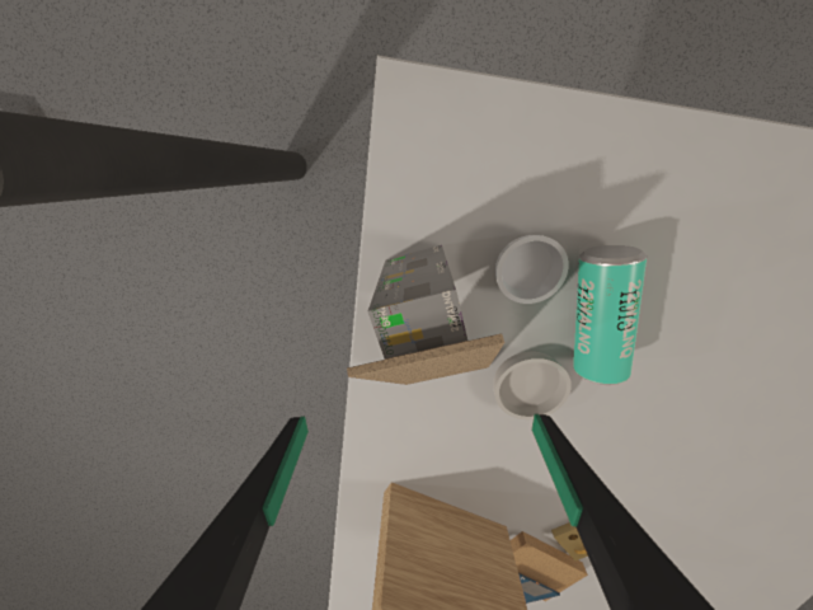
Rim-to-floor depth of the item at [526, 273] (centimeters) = 1.8
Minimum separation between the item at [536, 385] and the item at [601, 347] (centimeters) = 0.8
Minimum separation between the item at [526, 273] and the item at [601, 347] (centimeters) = 1.1
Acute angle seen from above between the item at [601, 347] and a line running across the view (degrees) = 81
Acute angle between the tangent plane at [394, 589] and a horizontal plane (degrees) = 90
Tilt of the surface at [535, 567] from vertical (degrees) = 90
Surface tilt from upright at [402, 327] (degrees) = 90
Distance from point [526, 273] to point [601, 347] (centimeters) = 10.0
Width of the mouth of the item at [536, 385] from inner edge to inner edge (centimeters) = 7.6
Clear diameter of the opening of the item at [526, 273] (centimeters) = 5.8
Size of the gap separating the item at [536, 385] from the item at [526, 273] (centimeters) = 6.9
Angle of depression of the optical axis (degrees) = 67
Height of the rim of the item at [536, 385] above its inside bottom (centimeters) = 1.5
